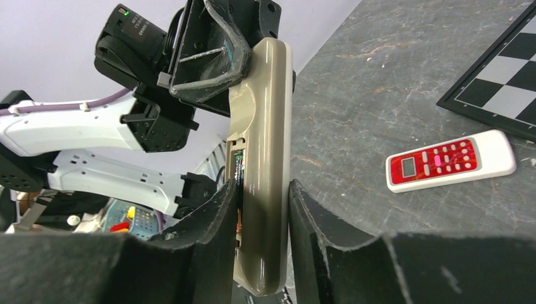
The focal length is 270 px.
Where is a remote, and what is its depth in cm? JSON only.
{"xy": [473, 158], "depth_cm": 30.5}
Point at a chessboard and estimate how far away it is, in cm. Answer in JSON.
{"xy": [492, 95], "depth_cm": 32.1}
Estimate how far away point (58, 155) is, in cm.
40.7
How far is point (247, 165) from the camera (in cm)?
13.7
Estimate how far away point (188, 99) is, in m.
0.201
